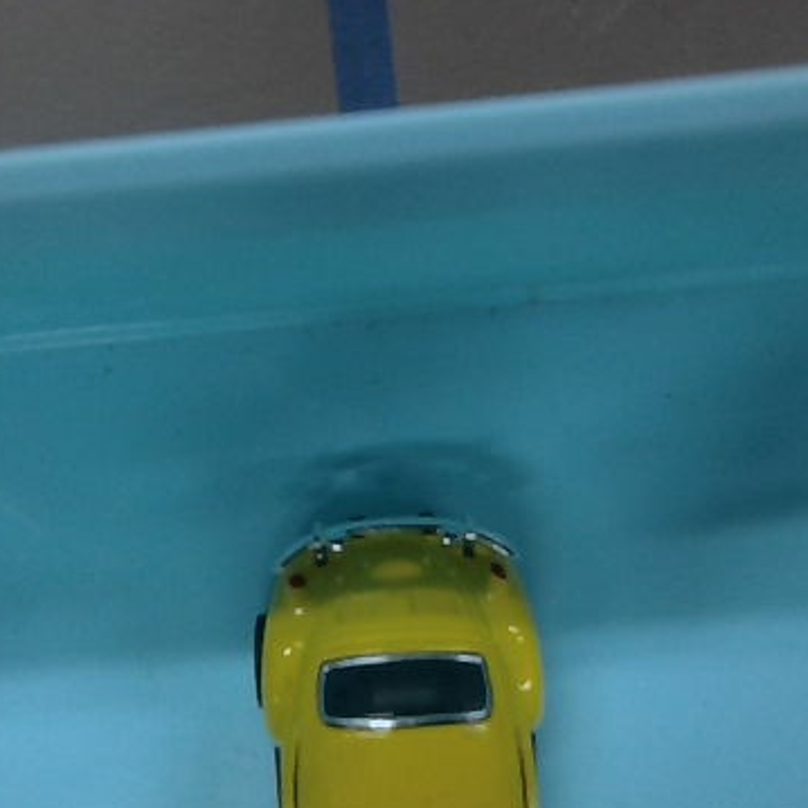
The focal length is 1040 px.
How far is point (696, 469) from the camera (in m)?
0.181
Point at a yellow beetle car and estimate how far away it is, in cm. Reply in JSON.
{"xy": [397, 642], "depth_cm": 15.8}
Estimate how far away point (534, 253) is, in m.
0.144
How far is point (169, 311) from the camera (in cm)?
17.0
